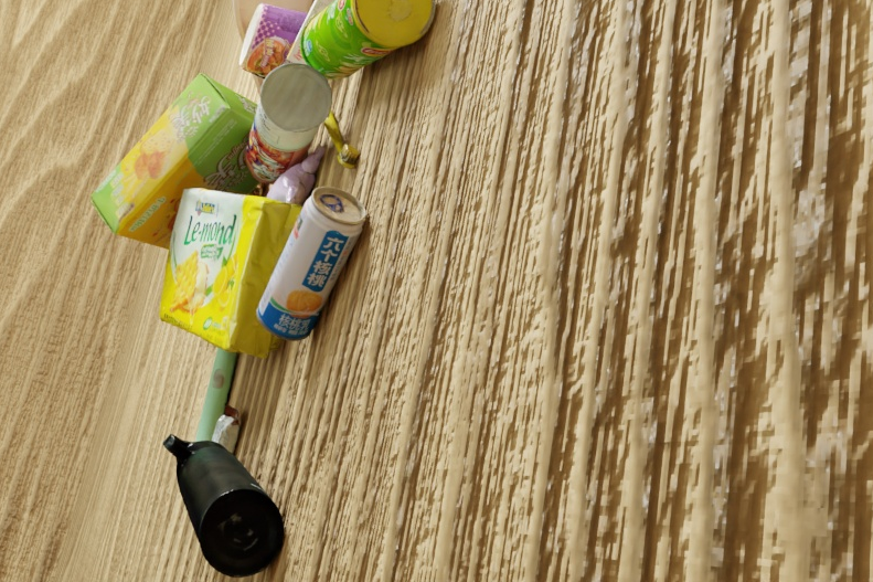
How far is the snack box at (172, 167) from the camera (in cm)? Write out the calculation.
Edge pixels: (252, 101), (131, 239)
Physical span across the view ≈ 22.3 cm
Span in the image = √((252 − 131)² + (239 − 101)²) = 184 px
Focal length ≈ 1010 px
Depth = focal length × physical span ÷ span in the image = 1010 × 22.3 ÷ 184 = 122.4 cm
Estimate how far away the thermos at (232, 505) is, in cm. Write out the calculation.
Edge pixels: (204, 440), (253, 574)
Physical span across the view ≈ 12.7 cm
Span in the image = √((253 − 204)² + (574 − 440)²) = 143 px
Depth = focal length × physical span ÷ span in the image = 1010 × 12.7 ÷ 143 = 89.7 cm
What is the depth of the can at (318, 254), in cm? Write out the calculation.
Edge pixels: (346, 192), (276, 336)
Physical span across the view ≈ 13.7 cm
Span in the image = √((346 − 276)² + (336 − 192)²) = 160 px
Depth = focal length × physical span ÷ span in the image = 1010 × 13.7 ÷ 160 = 86.5 cm
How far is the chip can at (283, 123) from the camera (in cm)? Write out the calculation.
Edge pixels: (298, 63), (269, 184)
Physical span across the view ≈ 13.4 cm
Span in the image = √((298 − 269)² + (184 − 63)²) = 124 px
Depth = focal length × physical span ÷ span in the image = 1010 × 13.4 ÷ 124 = 109.1 cm
